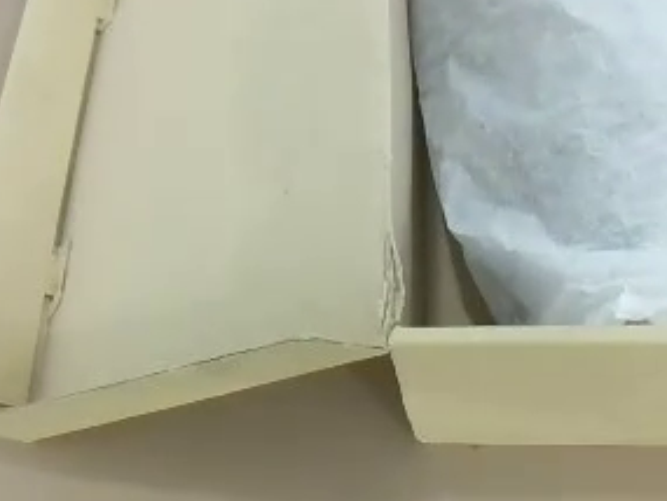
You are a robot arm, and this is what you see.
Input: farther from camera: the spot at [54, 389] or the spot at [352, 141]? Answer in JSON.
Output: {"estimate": "spot at [54, 389]"}
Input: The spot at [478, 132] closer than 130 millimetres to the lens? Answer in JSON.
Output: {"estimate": false}
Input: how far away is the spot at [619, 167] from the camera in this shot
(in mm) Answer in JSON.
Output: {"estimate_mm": 279}
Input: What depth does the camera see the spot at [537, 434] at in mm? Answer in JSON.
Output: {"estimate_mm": 308}
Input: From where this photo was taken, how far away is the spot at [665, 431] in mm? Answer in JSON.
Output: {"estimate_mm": 295}
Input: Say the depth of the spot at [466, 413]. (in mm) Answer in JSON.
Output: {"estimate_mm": 287}
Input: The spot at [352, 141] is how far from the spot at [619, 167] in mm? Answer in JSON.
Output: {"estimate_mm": 91}
